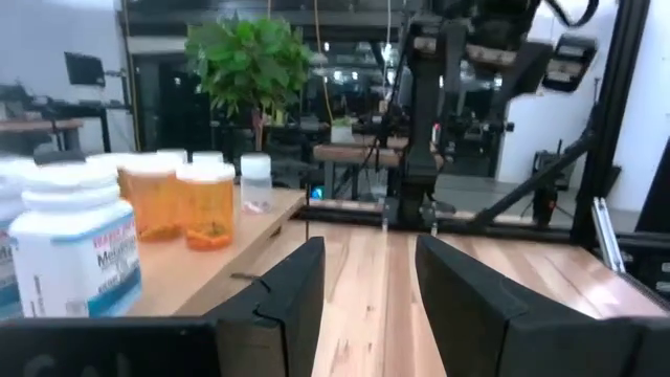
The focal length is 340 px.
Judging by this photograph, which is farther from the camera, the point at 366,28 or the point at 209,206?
the point at 366,28

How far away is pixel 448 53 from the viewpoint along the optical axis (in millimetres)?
348

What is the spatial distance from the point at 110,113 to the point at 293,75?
369.7 cm

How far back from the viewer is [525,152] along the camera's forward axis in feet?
13.137

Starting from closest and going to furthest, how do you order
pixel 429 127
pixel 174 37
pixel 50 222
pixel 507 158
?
pixel 50 222 → pixel 429 127 → pixel 174 37 → pixel 507 158

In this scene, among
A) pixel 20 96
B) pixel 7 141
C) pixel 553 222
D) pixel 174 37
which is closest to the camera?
pixel 553 222

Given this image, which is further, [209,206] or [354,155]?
[354,155]

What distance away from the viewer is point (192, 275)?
235mm

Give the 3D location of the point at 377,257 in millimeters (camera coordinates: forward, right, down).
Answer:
(624, 72, 119)

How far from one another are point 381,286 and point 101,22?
13.815ft

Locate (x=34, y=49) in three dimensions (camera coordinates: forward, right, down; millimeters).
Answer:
(3017, -2731, -1279)

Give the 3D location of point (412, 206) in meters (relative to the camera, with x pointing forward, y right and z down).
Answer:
(0.779, 0.172, 0.033)

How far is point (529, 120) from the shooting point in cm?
393.0

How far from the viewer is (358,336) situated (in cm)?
40.8

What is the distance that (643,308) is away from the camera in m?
0.492

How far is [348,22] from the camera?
371.1cm

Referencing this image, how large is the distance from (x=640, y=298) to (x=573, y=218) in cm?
26.5

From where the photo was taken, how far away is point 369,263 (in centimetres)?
59.9

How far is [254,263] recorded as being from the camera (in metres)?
0.579

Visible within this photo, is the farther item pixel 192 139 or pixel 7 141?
pixel 192 139

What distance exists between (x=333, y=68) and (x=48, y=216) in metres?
3.852

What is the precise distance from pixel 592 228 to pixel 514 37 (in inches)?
21.81

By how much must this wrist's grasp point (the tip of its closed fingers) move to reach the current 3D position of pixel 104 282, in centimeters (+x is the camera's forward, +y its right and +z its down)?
(6.1, -12.9, 2.7)

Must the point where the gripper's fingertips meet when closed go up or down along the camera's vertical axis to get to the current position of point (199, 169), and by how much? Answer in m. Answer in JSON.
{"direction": "up", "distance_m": 0.038}

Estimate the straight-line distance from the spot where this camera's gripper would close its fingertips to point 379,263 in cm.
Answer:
50.6

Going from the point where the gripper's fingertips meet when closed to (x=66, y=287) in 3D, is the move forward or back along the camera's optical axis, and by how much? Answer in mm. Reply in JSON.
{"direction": "forward", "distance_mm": 49}

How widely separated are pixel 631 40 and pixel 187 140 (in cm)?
379.4
